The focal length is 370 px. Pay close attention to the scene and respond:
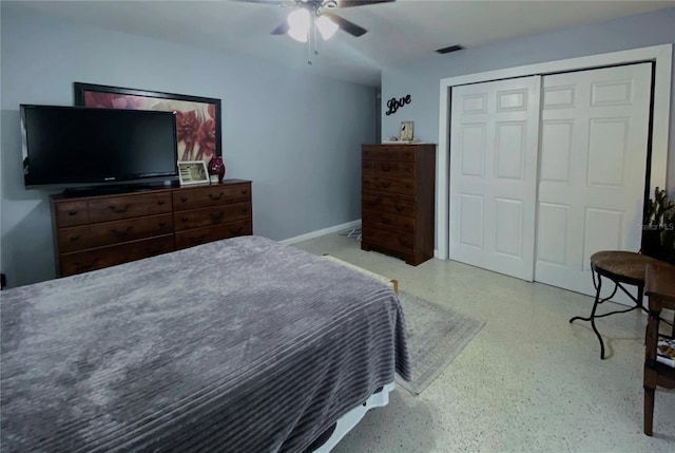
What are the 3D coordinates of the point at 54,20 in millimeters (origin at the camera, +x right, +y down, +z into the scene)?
(-2203, -1600, 2850)

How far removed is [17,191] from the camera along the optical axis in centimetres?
283

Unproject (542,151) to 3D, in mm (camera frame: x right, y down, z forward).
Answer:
(1922, -702, 3432)

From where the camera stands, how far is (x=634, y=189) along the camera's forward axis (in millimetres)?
2932

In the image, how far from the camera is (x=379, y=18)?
2.85m

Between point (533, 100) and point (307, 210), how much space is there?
3.02 meters

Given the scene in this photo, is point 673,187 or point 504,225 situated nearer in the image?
point 673,187

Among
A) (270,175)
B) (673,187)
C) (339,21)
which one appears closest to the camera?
(339,21)

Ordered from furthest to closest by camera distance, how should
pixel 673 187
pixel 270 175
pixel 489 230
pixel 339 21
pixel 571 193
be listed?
1. pixel 270 175
2. pixel 489 230
3. pixel 571 193
4. pixel 673 187
5. pixel 339 21

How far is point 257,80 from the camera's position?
4266 mm

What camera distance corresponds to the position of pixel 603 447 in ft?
5.41

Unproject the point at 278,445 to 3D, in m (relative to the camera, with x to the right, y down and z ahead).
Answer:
(-0.18, 0.67, 1.13)

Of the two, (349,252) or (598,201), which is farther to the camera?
(349,252)

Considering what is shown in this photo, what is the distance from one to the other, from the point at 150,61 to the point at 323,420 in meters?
3.48

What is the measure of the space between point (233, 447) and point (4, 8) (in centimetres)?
345

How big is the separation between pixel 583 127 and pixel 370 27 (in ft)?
6.58

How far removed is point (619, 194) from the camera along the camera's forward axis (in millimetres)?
3012

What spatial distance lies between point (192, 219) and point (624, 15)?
389 centimetres

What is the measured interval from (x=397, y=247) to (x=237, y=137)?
7.29 feet

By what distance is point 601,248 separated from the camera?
317 cm

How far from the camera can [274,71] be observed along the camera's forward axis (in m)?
4.41

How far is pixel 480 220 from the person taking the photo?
399 cm
